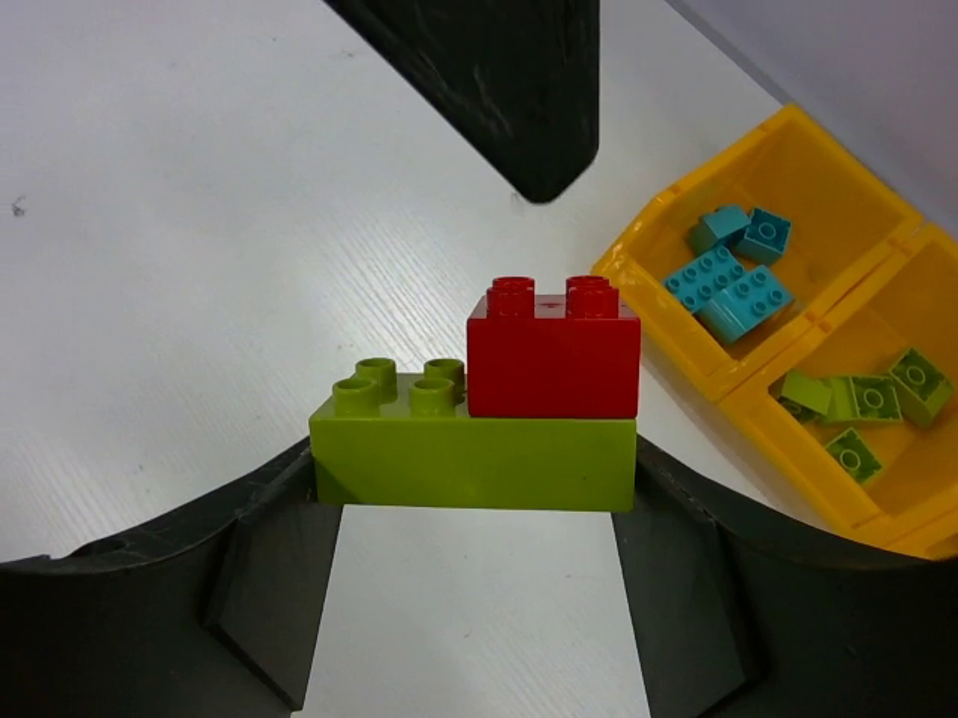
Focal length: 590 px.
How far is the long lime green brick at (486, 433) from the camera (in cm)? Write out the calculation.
Real size ≈ 6.3 cm
Edge pixels: (310, 429), (634, 438)
Size in pixels = sqrt((634 - 310)^2 + (438 - 429)^2) = 324 px
Depth = focal length * real size / size in pixels = 590 * 6.3 / 324 = 11.5 cm
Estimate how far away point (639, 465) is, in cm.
11.4
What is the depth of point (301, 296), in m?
0.404
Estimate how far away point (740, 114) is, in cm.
50.0
